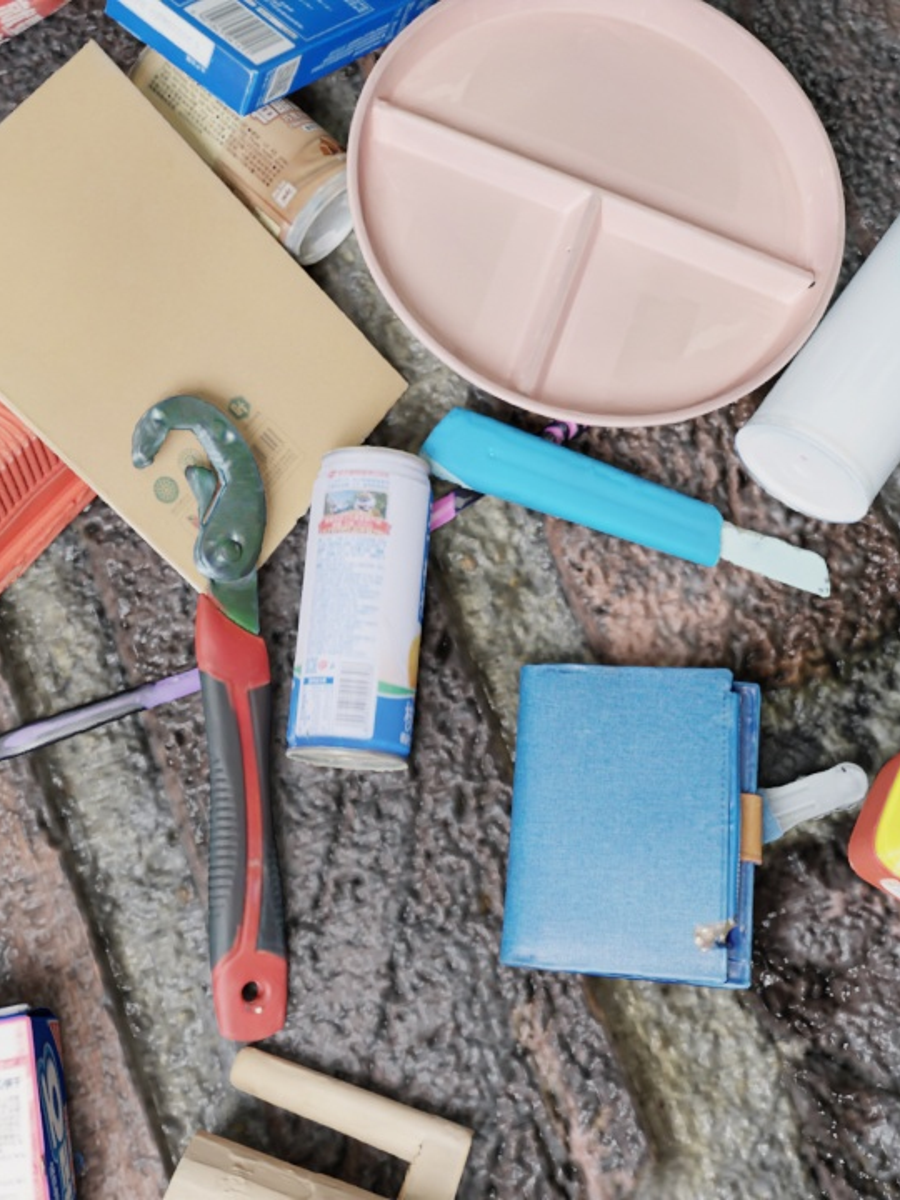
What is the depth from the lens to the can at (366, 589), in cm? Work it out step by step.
Edge pixels: (379, 446), (346, 769)
True size parallel to the image plane ~ 14.1 cm
Size in pixels = sqrt((379 - 346)**2 + (769 - 446)**2) = 325 px
Focal length ~ 1530 px
Distance = focal length * true size / size in pixels = 1530 * 14.1 / 325 = 66.4 cm
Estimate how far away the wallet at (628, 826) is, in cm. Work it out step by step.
Edge pixels: (628, 666), (630, 979)
True size parallel to the image plane ~ 13.3 cm
Size in pixels = sqrt((630 - 628)**2 + (979 - 666)**2) = 313 px
Distance = focal length * true size / size in pixels = 1530 * 13.3 / 313 = 65.0 cm
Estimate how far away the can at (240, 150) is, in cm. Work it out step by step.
Edge pixels: (147, 47), (335, 250)
True size parallel to the image plane ~ 13.0 cm
Size in pixels = sqrt((335 - 147)**2 + (250 - 47)**2) = 277 px
Distance = focal length * true size / size in pixels = 1530 * 13.0 / 277 = 71.8 cm
